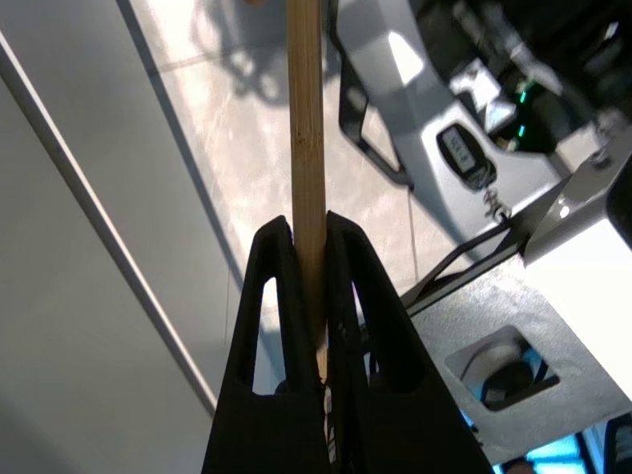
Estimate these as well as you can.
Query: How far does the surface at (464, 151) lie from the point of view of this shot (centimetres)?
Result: Approx. 41.2 centimetres.
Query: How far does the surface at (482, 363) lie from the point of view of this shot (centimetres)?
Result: Approx. 37.0 centimetres.
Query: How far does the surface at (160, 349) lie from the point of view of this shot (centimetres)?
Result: Approx. 58.1 centimetres.
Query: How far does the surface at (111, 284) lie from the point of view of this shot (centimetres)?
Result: Approx. 49.8 centimetres.
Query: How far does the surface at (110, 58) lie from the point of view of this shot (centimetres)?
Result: Approx. 64.5 centimetres.
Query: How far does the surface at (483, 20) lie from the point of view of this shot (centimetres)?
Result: Approx. 64.6 centimetres.
